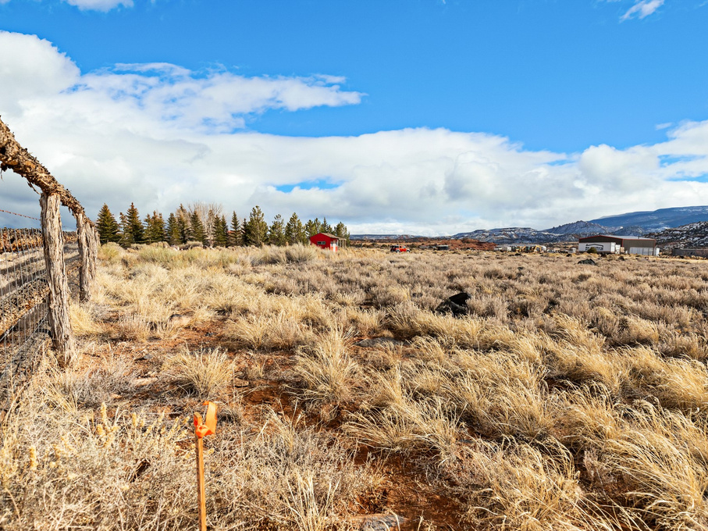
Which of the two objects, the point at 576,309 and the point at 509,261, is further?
the point at 509,261

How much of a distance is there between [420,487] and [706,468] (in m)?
2.01

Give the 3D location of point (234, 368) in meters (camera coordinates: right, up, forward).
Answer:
(-1.55, -1.34, 4.38)

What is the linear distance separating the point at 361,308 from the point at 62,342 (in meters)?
5.03

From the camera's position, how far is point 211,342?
5.41 metres

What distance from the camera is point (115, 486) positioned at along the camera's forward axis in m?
1.84

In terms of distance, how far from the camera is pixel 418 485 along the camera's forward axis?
253 cm

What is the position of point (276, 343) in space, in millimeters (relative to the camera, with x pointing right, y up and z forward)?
(-1196, -1223, 5225)

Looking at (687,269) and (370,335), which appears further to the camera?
(687,269)

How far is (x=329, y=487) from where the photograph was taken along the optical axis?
6.84 ft

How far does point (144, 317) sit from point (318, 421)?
171 inches

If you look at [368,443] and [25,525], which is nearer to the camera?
[25,525]

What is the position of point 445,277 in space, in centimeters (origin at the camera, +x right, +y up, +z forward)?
(309, -42, 1134)

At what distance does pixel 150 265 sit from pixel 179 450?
1151cm

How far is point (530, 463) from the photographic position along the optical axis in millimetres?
2396

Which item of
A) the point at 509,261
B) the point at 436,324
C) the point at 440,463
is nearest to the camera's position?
the point at 440,463

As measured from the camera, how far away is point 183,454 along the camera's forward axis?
2.41 m

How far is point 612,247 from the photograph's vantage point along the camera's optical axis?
6310cm

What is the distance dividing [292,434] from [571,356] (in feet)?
12.1

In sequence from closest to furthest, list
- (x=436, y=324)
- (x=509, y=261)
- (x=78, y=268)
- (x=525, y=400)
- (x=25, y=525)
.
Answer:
(x=25, y=525) < (x=525, y=400) < (x=436, y=324) < (x=78, y=268) < (x=509, y=261)

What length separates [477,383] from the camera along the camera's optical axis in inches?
147

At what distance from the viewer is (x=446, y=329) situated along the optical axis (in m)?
5.62

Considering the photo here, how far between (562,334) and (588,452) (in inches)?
129
